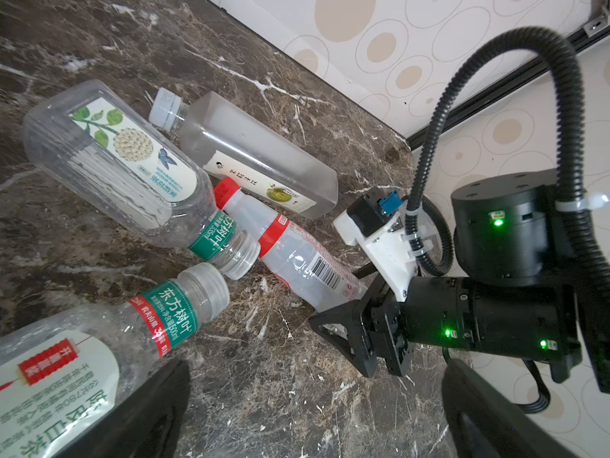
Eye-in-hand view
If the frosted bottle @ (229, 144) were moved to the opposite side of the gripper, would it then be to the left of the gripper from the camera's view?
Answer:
no
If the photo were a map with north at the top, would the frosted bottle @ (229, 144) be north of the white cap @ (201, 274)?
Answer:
yes
